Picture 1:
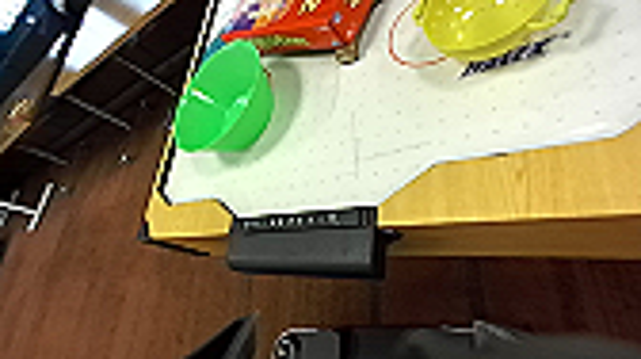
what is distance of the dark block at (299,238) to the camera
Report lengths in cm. 42.2 centimetres
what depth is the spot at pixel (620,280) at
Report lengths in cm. 80.6 centimetres
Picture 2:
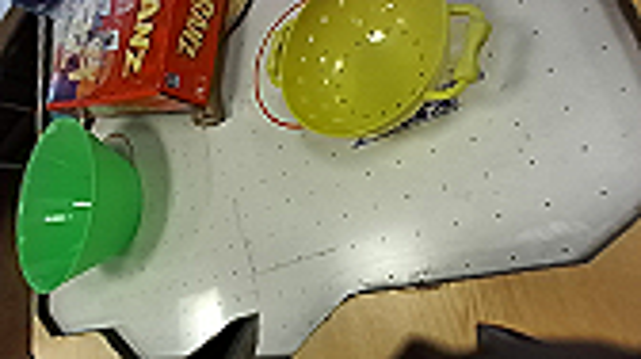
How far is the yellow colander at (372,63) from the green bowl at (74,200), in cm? 47.8 centimetres
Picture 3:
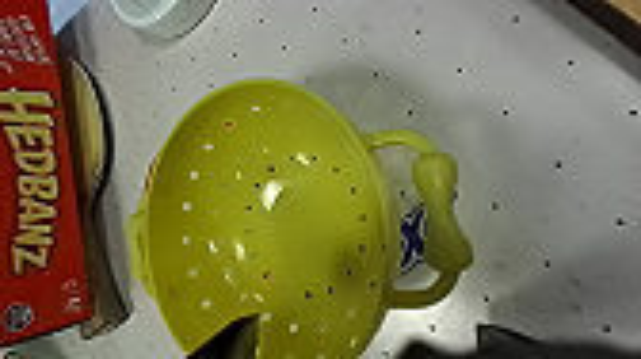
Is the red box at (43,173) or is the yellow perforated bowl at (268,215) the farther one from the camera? the red box
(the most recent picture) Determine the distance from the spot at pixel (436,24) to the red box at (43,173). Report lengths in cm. 27.3 centimetres
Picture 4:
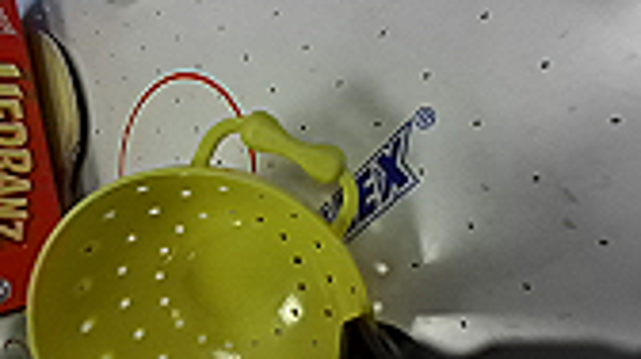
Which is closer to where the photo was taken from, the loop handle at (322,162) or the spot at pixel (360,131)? the loop handle at (322,162)
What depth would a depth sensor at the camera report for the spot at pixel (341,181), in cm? 13.0 centimetres
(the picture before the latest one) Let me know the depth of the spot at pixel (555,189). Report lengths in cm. 12.4 centimetres
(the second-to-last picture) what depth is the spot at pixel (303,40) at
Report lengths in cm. 18.4 centimetres
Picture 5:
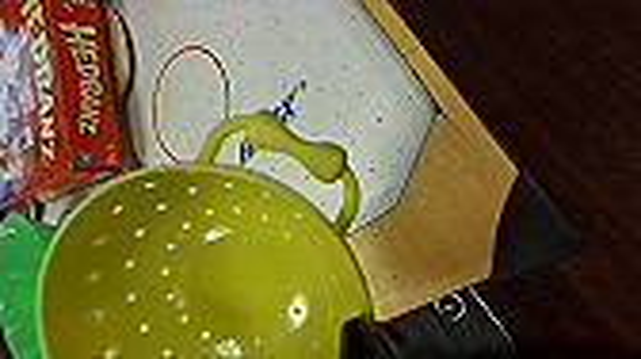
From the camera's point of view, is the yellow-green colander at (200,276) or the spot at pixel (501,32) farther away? the spot at pixel (501,32)
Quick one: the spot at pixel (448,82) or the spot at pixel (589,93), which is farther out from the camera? the spot at pixel (589,93)
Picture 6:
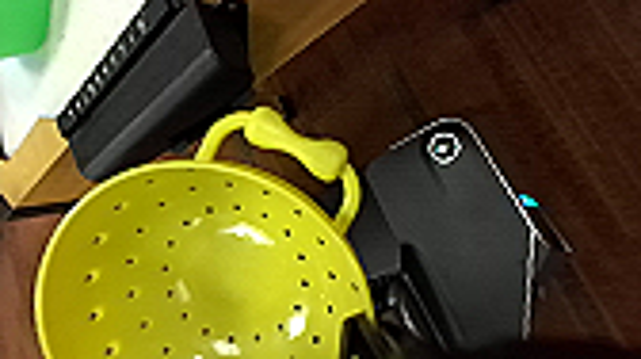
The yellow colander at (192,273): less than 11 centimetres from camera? no
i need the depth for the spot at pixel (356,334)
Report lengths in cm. 12.6 centimetres
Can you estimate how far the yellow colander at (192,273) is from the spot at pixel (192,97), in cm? 15.1 centimetres
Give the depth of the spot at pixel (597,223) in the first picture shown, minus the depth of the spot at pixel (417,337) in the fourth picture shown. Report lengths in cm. 13.0 centimetres
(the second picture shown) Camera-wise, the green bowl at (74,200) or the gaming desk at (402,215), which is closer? the gaming desk
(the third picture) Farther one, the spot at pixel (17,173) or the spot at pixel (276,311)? the spot at pixel (17,173)
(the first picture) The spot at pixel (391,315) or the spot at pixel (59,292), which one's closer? the spot at pixel (391,315)
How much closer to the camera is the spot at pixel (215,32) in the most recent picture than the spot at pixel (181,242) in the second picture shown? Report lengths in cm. 13.9 centimetres
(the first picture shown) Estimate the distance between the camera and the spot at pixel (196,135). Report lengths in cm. 61.7 centimetres
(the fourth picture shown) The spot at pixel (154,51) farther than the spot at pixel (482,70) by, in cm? 10.1 centimetres
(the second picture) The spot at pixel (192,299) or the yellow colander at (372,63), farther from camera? the spot at pixel (192,299)
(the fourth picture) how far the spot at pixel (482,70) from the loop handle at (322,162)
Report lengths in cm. 6.3 centimetres
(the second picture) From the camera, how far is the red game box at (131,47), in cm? 35.3 centimetres
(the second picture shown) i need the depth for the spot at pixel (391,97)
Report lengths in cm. 25.1 centimetres
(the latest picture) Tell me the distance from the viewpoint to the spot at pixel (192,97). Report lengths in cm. 27.5 centimetres
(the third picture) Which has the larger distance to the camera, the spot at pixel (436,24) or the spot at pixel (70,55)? the spot at pixel (70,55)
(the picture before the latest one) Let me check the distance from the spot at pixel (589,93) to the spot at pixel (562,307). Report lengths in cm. 50.6 centimetres
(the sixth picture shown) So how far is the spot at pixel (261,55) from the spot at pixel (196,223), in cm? 21.2 centimetres
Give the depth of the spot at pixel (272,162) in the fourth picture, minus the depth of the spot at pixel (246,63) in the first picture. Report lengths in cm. -43.3 centimetres
